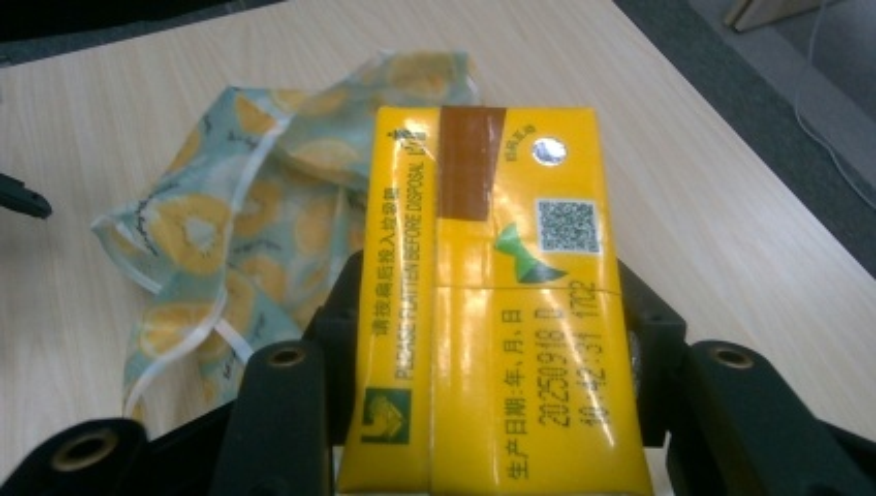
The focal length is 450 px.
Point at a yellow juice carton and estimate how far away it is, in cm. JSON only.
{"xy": [494, 414], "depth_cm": 6.8}
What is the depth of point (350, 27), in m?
0.409
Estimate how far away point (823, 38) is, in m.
1.672
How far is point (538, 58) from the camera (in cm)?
41.2
